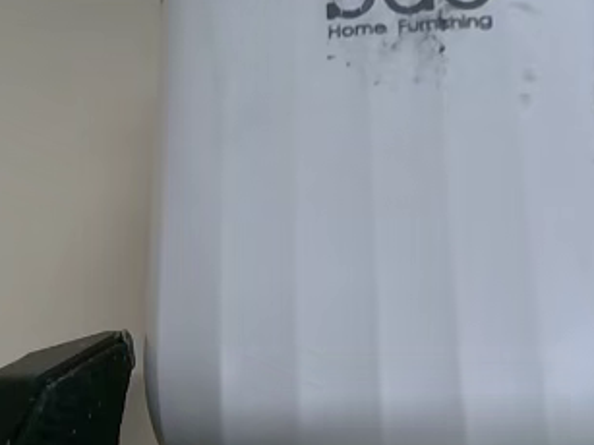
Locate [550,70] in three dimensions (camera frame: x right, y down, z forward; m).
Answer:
(0.027, -0.016, 0.082)

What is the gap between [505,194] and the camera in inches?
2.98

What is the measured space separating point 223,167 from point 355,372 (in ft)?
0.09

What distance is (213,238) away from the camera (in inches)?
3.08

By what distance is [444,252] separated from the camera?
0.240 feet

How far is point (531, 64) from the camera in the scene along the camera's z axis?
0.08 meters

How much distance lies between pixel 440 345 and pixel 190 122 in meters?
0.04

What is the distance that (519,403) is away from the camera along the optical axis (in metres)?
0.07

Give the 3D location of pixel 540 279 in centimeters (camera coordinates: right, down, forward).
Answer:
(2.3, 0.5, 7.1)

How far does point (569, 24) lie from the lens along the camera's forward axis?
0.278ft

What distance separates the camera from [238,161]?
0.08 metres

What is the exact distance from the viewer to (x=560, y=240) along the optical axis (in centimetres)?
7.3

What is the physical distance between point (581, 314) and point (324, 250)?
0.03 meters

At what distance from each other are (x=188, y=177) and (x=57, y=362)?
25mm

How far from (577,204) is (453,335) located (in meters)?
0.02

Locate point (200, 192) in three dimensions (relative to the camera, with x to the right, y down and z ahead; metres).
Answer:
(-0.010, -0.003, 0.082)

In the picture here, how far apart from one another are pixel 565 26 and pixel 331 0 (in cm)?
2.6

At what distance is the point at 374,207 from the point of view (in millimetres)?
76
